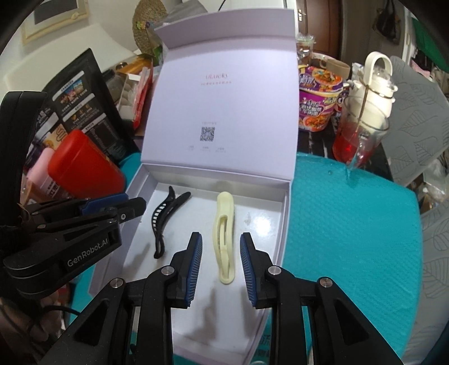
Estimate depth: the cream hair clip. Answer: 0.199 m.
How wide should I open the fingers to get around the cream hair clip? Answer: 0.024 m.
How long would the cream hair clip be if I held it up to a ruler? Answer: 0.116 m.
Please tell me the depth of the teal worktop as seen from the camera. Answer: 0.190 m.
